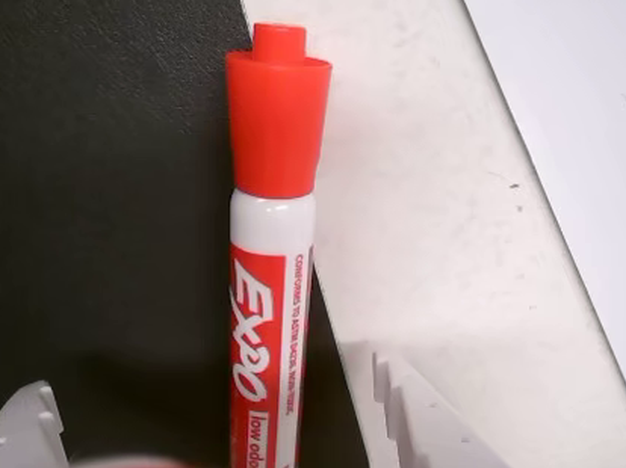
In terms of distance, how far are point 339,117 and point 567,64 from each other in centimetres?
4.5

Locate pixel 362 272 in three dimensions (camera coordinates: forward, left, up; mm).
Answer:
(92, -12, -10)

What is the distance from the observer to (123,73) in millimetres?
79

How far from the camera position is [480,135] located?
0.08m

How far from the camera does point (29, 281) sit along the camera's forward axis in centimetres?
9.9

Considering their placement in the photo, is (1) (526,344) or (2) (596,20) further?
(1) (526,344)

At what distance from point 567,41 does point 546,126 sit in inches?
0.60

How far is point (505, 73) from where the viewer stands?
7.4 centimetres

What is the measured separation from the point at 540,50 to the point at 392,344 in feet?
0.24

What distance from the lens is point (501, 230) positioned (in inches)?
3.39

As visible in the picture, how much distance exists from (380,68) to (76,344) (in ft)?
0.35

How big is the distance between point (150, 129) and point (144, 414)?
0.282 ft

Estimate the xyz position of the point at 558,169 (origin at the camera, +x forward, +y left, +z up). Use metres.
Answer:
(0.080, -0.053, 0.014)

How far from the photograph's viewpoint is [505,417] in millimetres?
106

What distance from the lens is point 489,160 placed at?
8.1 cm

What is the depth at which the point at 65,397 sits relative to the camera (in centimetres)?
11.3

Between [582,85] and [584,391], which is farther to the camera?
[584,391]

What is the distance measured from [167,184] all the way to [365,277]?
5.1cm

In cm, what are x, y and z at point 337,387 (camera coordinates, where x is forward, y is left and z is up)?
(10.6, -0.7, -4.6)

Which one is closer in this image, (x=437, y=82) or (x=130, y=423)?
(x=437, y=82)

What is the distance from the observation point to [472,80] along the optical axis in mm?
76
